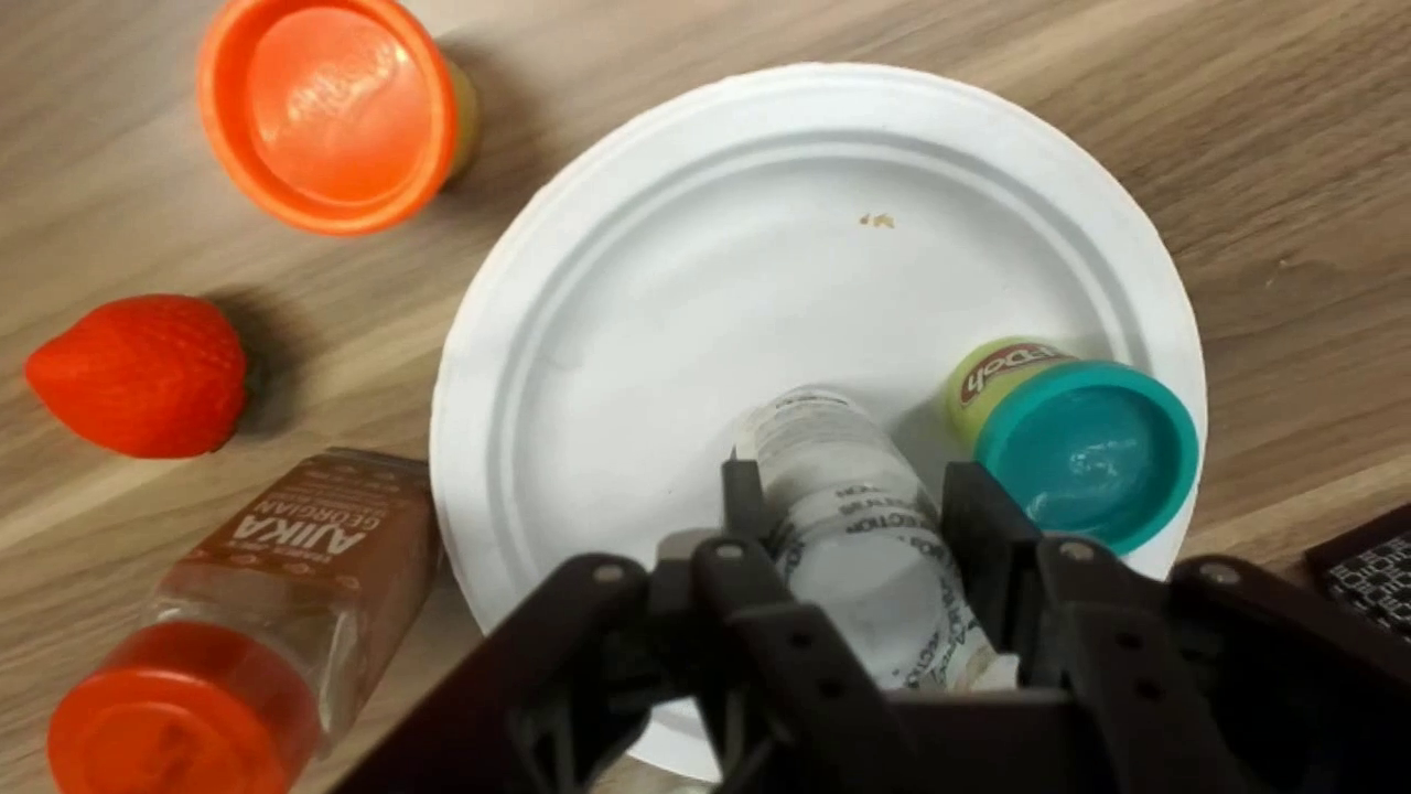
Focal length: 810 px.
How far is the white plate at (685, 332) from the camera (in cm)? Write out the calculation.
Actual size: about 19.3 cm
Opposite edges: (433, 398), (1146, 215)
Size in the image = sqrt((1146 - 433)^2 + (398 - 215)^2) = 736 px
Distance from the camera = focal length * actual size / size in the image = 810 * 19.3 / 736 = 21.2 cm
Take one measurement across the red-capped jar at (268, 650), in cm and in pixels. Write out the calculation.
Actual size: about 5.1 cm
Opposite edges: (171, 568), (353, 722)
Size in the image = sqrt((353 - 171)^2 + (722 - 568)^2) = 238 px
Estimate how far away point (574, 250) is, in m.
0.207
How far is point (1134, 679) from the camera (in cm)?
8.9
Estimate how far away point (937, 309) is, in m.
0.234
